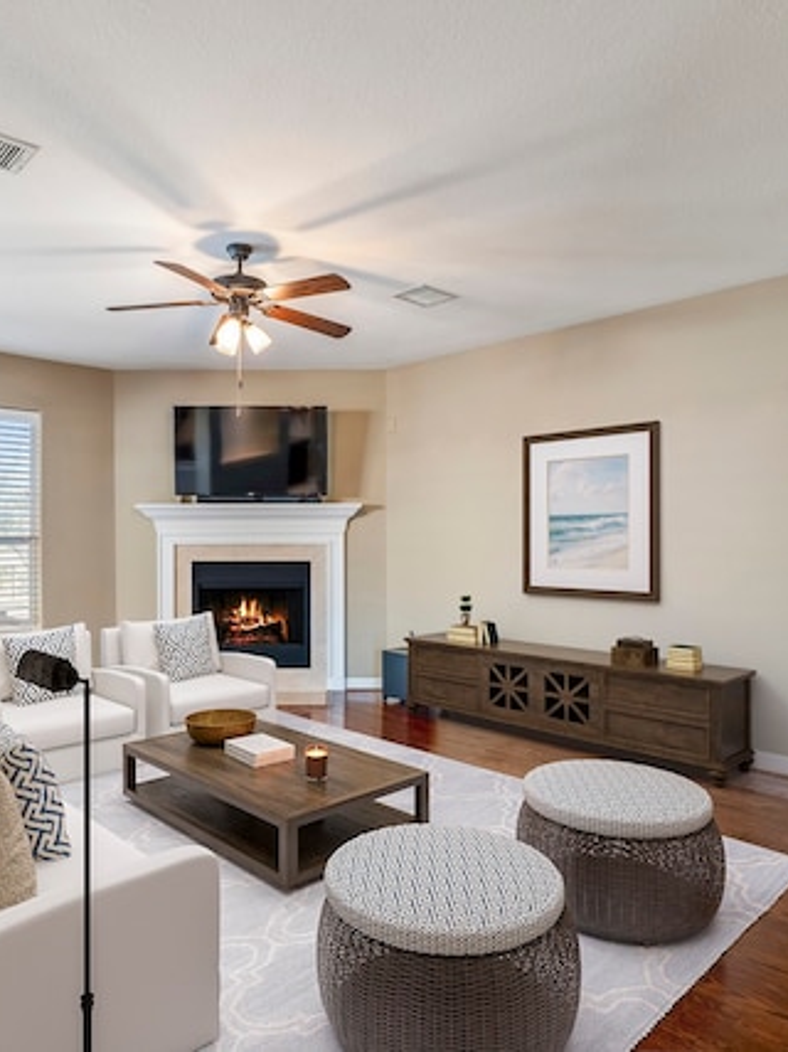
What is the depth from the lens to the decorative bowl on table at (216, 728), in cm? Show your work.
Opposite edges: (184, 728), (255, 728)
True span parallel to the image plane ≈ 32.8 cm
Apparent span = 255 - 184 = 71 px
Focal length ≈ 770 px
Depth = focal length · true span / apparent span = 770 · 32.8 / 71 = 355.7 cm
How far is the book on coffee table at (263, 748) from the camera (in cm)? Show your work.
Opposite edges: (228, 756), (290, 743)
True span parallel to the image plane ≈ 27.7 cm
Apparent span = √((290 - 228)² + (756 - 743)²) = 63 px
Depth = focal length · true span / apparent span = 770 · 27.7 / 63 = 338.6 cm
